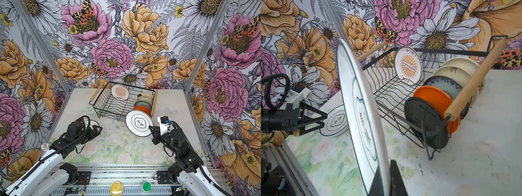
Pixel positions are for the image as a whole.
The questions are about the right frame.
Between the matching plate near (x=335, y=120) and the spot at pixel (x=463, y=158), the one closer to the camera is the spot at pixel (x=463, y=158).
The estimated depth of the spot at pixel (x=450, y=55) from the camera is 56.5 cm.
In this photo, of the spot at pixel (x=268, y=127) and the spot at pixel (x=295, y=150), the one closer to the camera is the spot at pixel (x=268, y=127).
